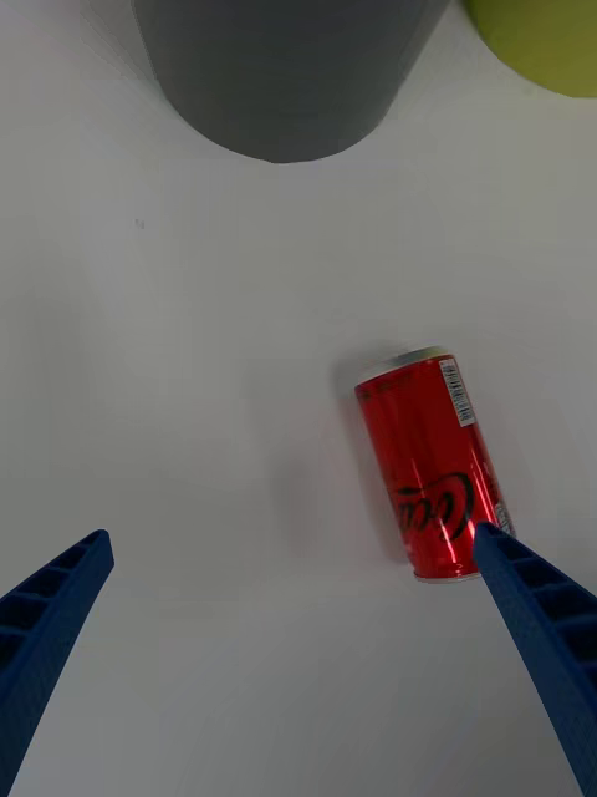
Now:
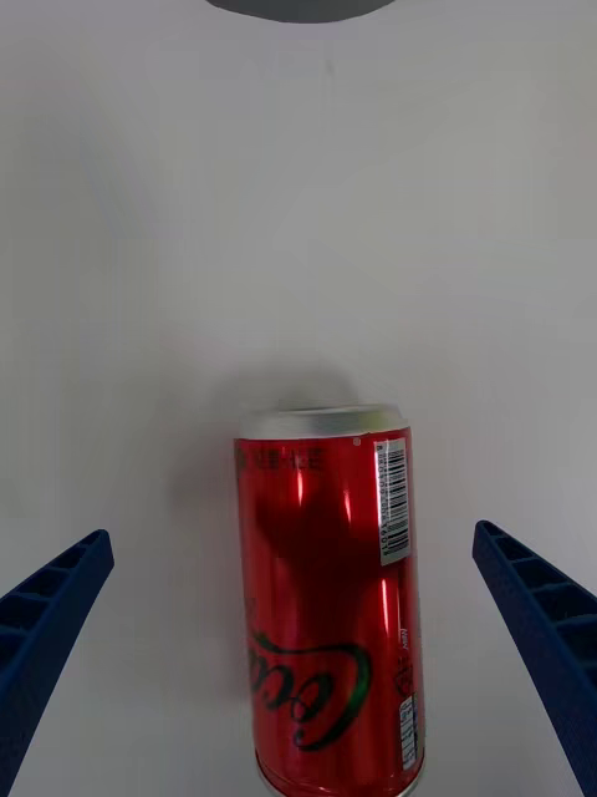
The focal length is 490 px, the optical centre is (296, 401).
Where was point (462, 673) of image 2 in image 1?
[537, 518]
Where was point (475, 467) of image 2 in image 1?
[504, 384]
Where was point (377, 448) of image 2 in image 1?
[441, 364]
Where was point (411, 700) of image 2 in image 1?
[500, 505]
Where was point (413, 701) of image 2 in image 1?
[501, 506]
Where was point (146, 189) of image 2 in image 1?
[263, 270]
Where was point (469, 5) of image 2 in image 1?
[416, 116]
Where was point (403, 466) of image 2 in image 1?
[456, 373]
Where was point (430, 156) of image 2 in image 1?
[419, 206]
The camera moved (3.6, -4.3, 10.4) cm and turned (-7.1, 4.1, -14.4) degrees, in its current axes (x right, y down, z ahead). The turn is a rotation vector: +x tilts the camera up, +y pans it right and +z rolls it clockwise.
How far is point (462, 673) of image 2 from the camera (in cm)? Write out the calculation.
Same point in image 1: (537, 518)
Lens distortion: small
With the camera's turn undone = (537, 518) rotated by (7.1, -4.1, 14.4) degrees = (462, 502)
Shift in y = 502 - 673 = -171 px
Pixels from centre = 502 - 401 = 101 px
Depth = (focal length · move down - pixels from centre · move ahead) / shift = (490 · (-4.3) - 101 · 10.4) / (-171) = (-2107 - 1050.4) / (-171) = -3157.4 / (-171) = 18.5 cm
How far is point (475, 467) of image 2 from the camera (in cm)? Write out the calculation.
Same point in image 1: (504, 384)
Lens distortion: small
With the camera's turn undone = (504, 384) rotated by (7.1, -4.1, 14.4) degrees = (470, 372)
Shift in y = 372 - 467 = -95 px
Pixels from centre = 372 - 401 = -29 px
Depth = (focal length · move down - pixels from centre · move ahead) / shift = (490 · (-4.3) - (-29) · 10.4) / (-95) = (-2107 - (-301.6)) / (-95) = -1805.4 / (-95) = 19.0 cm
